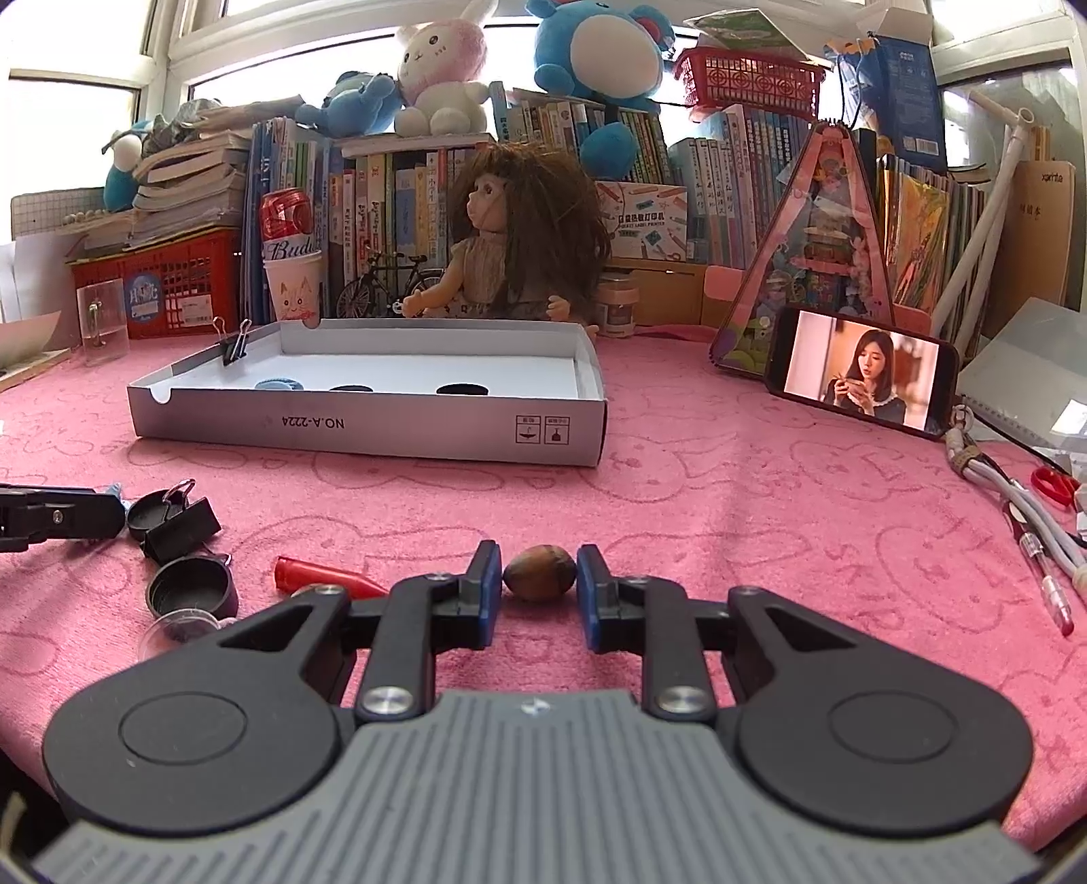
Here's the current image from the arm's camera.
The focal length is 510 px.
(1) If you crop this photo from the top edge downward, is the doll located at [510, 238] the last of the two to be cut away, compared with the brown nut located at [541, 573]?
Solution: no
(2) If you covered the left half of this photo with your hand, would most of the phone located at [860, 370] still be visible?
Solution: yes
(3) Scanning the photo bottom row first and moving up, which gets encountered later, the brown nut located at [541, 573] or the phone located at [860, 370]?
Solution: the phone
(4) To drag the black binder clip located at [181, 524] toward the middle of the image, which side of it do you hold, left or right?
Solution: right
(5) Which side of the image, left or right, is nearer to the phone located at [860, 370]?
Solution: right
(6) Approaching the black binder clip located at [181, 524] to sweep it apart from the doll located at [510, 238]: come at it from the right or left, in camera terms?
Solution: right
